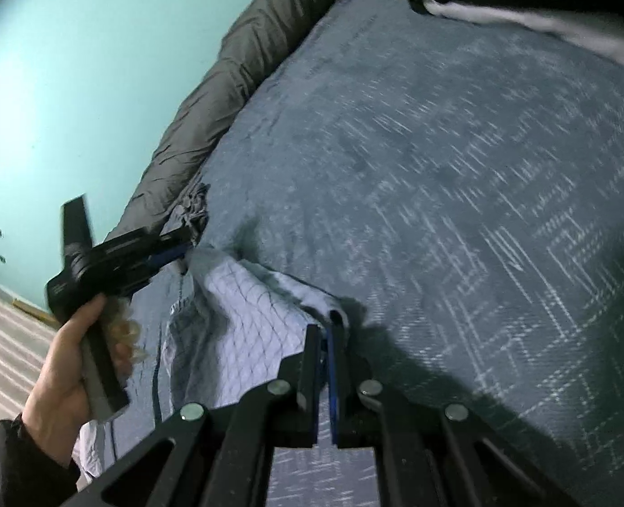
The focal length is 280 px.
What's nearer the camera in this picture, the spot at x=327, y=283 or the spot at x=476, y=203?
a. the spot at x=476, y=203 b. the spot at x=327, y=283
a
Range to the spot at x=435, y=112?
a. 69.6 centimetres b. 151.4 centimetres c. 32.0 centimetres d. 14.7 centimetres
d
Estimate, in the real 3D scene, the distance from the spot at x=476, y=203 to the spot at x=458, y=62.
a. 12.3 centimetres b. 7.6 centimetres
a
